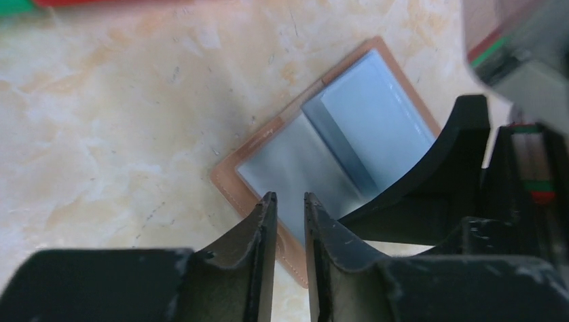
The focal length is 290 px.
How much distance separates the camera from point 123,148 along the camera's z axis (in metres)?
0.167

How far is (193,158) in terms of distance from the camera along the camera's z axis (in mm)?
178

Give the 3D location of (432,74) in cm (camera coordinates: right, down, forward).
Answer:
(12.1, -7.1, 23.6)

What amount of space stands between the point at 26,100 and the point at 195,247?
119 mm

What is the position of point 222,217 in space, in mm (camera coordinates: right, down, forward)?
(-39, 35, 183)

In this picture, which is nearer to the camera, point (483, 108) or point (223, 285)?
point (223, 285)

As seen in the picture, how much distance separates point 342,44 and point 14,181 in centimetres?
21.2

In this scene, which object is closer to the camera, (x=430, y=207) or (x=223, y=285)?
(x=223, y=285)

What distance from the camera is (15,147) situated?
0.497 ft

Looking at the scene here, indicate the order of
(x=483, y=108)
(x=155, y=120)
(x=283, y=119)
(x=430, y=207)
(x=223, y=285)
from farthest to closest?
(x=283, y=119) > (x=155, y=120) > (x=430, y=207) > (x=483, y=108) > (x=223, y=285)

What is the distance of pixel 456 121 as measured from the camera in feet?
0.372

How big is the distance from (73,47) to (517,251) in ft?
0.703

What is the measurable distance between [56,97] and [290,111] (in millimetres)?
132

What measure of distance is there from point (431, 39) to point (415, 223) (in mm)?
164

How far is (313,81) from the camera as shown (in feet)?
0.668

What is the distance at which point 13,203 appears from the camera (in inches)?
5.94

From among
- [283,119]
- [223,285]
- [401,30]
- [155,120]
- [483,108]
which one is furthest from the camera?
[401,30]

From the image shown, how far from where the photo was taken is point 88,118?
0.162 m

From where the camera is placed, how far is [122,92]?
16.7 centimetres

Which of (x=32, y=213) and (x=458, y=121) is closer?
(x=458, y=121)

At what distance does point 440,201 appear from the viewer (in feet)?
0.460

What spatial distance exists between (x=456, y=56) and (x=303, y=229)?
196 mm

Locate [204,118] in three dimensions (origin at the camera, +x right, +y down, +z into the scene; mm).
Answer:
(-49, -26, 181)
